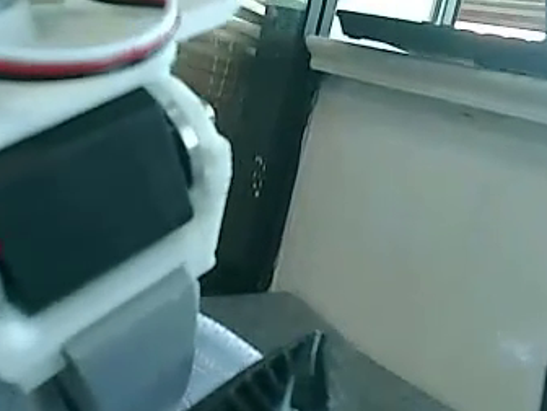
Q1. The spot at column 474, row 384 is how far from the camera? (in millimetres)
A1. 563 millimetres, roughly.

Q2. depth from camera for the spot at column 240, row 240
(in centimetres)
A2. I'd say 79.0 centimetres.

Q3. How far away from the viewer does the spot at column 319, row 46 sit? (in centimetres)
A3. Depth: 71.1 centimetres.

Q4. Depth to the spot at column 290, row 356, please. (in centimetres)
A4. Somewhere near 12.1 centimetres.

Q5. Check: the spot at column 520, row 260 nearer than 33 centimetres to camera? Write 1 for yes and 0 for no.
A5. 0

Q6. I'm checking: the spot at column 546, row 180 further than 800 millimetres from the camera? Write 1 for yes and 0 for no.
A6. 0

